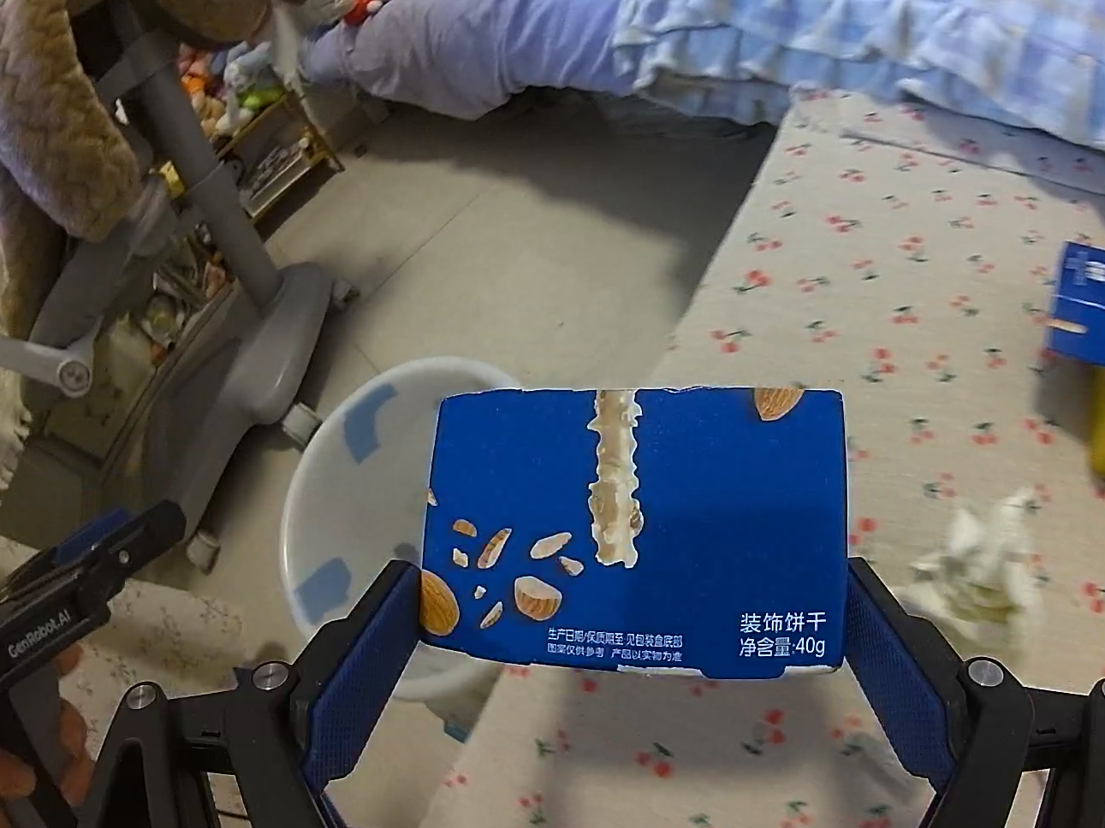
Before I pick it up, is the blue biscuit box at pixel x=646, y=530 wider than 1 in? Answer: yes
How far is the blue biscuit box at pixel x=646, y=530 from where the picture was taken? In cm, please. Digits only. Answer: 10.2
